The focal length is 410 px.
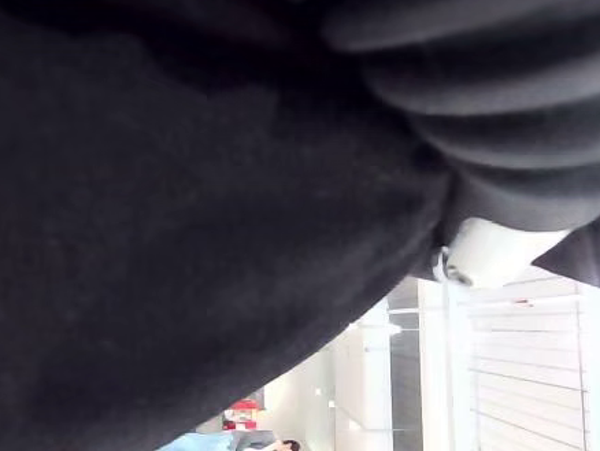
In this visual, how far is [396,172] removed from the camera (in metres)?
0.080

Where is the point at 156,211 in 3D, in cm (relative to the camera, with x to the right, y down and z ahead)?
(-2.7, -0.3, 7.9)

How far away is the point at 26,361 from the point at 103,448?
30 millimetres

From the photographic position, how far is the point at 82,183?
0.072 metres

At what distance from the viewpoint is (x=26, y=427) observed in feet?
0.232

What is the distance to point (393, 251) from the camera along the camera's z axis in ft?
0.295

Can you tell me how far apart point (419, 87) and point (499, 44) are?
1.3cm

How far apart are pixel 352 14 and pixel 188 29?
0.027 m

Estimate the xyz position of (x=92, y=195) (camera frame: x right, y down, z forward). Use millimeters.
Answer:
(-37, -5, 74)

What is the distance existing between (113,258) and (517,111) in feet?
0.240

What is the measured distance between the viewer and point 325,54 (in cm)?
7.5

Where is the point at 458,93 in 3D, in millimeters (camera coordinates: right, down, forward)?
(23, -19, 62)

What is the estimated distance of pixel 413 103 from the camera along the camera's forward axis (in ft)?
0.221

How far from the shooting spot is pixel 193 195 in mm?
80

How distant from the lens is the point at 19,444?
72 mm

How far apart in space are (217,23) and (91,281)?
50mm

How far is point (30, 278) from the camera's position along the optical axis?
0.069 meters

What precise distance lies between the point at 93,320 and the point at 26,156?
0.099 ft
